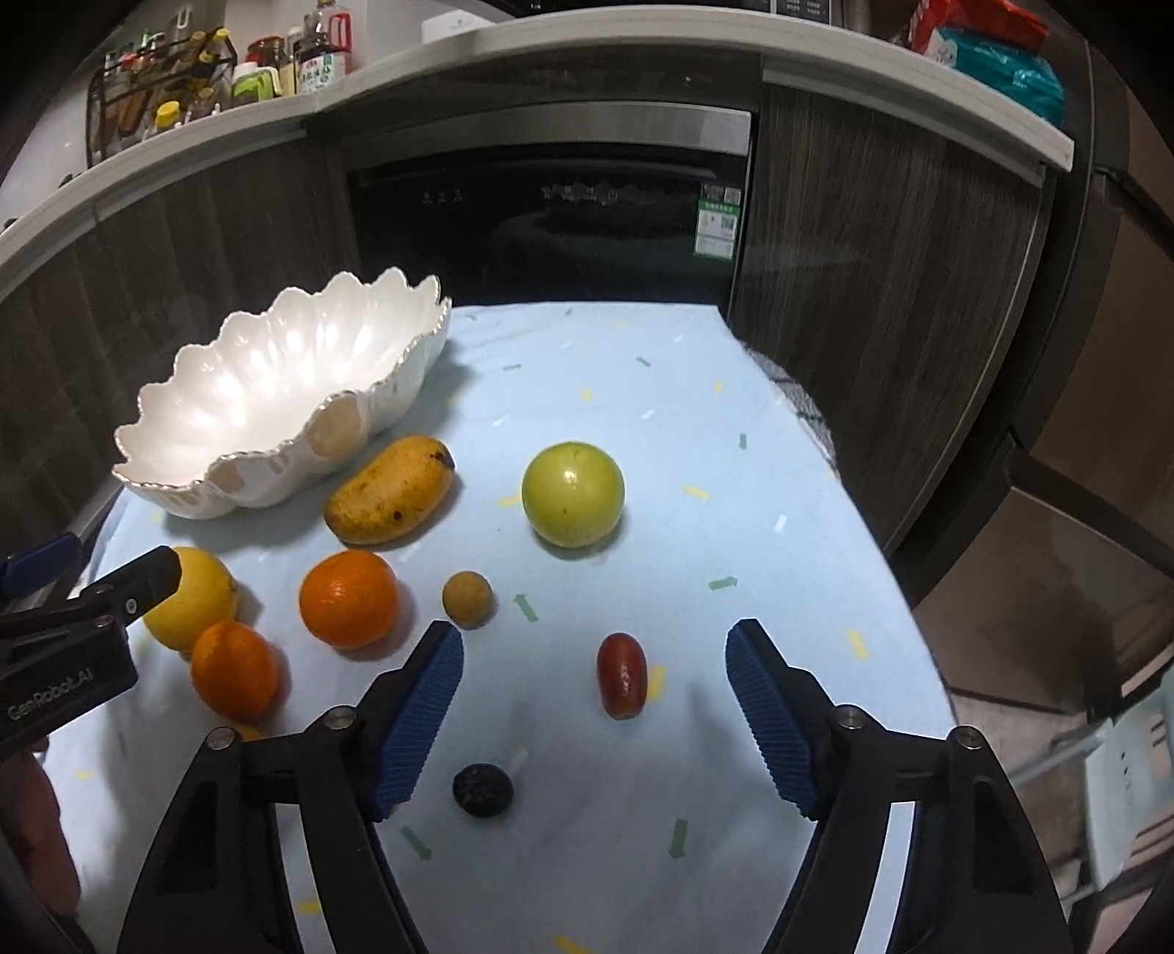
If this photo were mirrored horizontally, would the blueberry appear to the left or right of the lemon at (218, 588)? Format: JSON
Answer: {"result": "left"}
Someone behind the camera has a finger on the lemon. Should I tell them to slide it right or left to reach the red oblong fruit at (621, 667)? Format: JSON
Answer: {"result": "right"}
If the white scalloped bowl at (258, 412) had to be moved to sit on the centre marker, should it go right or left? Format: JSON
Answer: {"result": "right"}
